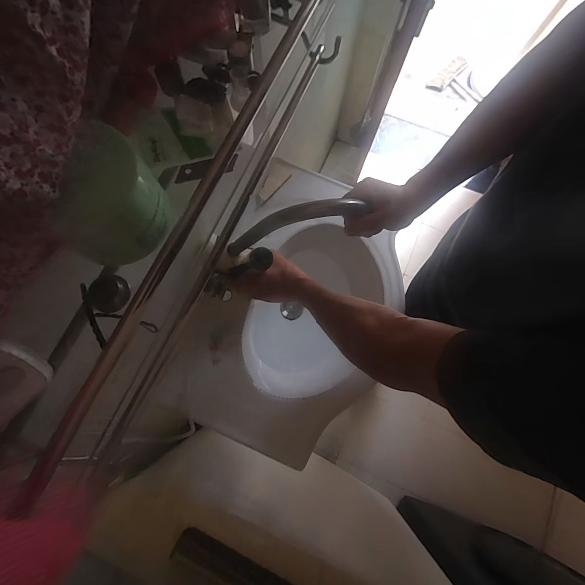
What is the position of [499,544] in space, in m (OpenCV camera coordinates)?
(0.623, 0.761, 0.874)

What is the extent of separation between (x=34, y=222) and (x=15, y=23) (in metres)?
0.093

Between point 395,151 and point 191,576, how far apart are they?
72.28 inches

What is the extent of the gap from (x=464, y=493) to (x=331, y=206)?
1.315m

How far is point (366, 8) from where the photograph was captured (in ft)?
2.960

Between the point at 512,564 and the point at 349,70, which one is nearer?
the point at 512,564

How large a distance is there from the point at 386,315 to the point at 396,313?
0.014m

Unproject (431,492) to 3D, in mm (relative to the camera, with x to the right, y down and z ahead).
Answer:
(545, 780, 1133)

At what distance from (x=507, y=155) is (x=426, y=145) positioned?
1.463 meters

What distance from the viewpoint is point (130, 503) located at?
0.486m

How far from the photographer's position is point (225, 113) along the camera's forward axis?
0.267 m

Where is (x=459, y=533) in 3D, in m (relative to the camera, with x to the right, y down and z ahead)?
(0.511, 0.737, 0.886)

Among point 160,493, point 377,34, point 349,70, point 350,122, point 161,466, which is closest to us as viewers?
point 160,493

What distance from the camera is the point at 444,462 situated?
3.975 ft

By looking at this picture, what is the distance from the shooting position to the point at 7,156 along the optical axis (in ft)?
0.496

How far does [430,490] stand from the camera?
1139mm

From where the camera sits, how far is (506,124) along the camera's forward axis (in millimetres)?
358

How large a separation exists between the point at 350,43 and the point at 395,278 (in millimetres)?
949

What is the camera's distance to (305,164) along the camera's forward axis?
1.575 metres

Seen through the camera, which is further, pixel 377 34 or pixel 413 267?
pixel 413 267

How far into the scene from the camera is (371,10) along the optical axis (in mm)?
917

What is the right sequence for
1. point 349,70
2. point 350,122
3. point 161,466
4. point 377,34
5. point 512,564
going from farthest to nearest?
1. point 350,122
2. point 349,70
3. point 377,34
4. point 512,564
5. point 161,466

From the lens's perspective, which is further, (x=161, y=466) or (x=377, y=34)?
(x=377, y=34)
